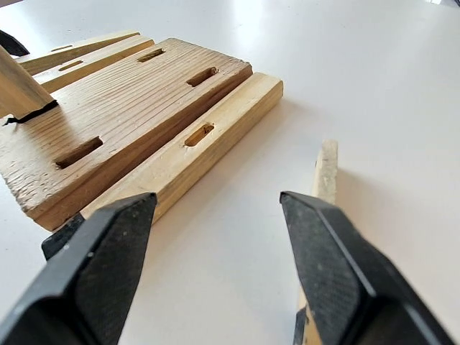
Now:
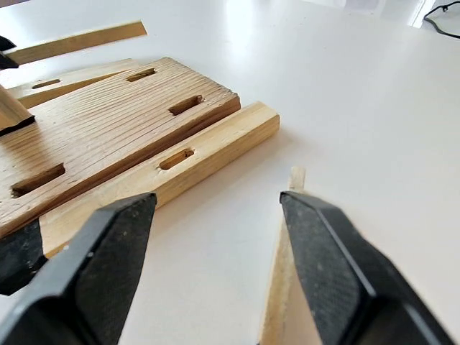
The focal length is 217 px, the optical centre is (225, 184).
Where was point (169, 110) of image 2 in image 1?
[187, 82]
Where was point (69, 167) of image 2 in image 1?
[105, 139]
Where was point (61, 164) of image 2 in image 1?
[97, 137]
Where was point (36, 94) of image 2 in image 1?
[54, 80]
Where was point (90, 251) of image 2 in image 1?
on the gripper
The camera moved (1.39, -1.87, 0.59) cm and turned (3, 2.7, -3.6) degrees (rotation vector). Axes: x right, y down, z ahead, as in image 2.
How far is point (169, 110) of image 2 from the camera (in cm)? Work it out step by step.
Match in image 1: (187, 82)
Lens distortion: small
Without the rotation = (187, 82) rotated by (-3, -2.7, 3.6) degrees = (183, 92)
Parallax in y = 92 - 110 = -18 px
Pixels from centre = 92 - 184 = -92 px
Depth = (focal length · move down - pixels from centre · move ahead) / parallax = (217 · (-1.87) - (-92) · 0.59) / (-18) = (-405.79 - (-54.28)) / (-18) = -351.51 / (-18) = 19.5 cm
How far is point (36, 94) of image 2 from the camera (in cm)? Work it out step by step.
Match in image 1: (54, 80)
Lens distortion: small
Without the rotation = (54, 80) rotated by (-3, -2.7, 3.6) degrees = (48, 79)
Parallax in y = 79 - 94 = -15 px
Pixels from centre = 79 - 184 = -105 px
Depth = (focal length · move down - pixels from centre · move ahead) / parallax = (217 · (-1.87) - (-105) · 0.59) / (-15) = (-405.79 - (-61.95)) / (-15) = -343.84 / (-15) = 22.9 cm
